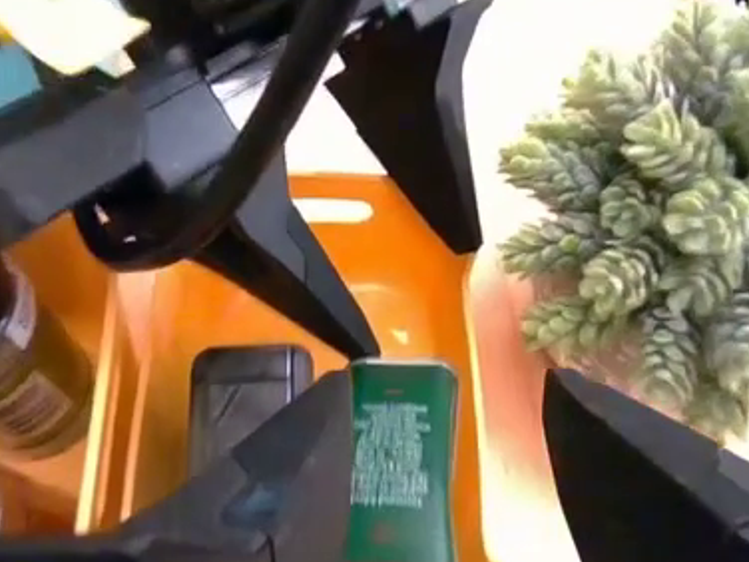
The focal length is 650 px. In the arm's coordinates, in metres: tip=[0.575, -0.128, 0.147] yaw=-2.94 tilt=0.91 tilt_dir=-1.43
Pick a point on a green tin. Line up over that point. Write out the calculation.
Green tin: pixel (397, 487)
Where the gripper would land: (414, 470)
Error right in the picture ≈ -0.004 m
Error up in the picture ≈ -0.003 m
Picture right, in the arm's axes = (cos(yaw), sin(yaw)) = (cos(-2.94), sin(-2.94)) = (-0.980, -0.200)
Picture up, in the arm's axes = (-sin(yaw), cos(yaw)) = (0.200, -0.980)
Move = error right × picture right + error up × picture up = -0.004 × (-0.980, -0.200) + (-0.003) × (0.200, -0.980) = (0.003, 0.004) m
New position = tip + move = (0.575, -0.128) + (0.003, 0.004) = (0.578, -0.124) m
Length of the move = √(0.003² + 0.004²) = 0.005 m
Lined up before moving (within 0.02 m)? 0.005 < 0.02, so yes
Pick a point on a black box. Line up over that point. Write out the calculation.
Black box: pixel (244, 395)
Where the gripper would land: (414, 470)
Error right in the picture ≈ -0.041 m
Error up in the picture ≈ 0.023 m
Picture right, in the arm's axes = (cos(yaw), sin(yaw)) = (cos(-2.94), sin(-2.94)) = (-0.980, -0.200)
Picture up, in the arm's axes = (-sin(yaw), cos(yaw)) = (0.200, -0.980)
Move = error right × picture right + error up × picture up = -0.041 × (-0.980, -0.200) + 0.023 × (0.200, -0.980) = (0.045, -0.014) m
New position = tip + move = (0.575, -0.128) + (0.045, -0.014) = (0.620, -0.142) m
Length of the move = √(0.045² + (-0.014)²) = 0.047 m
Lined up before moving (within 0.02 m)? 0.047 ≥ 0.02, so no
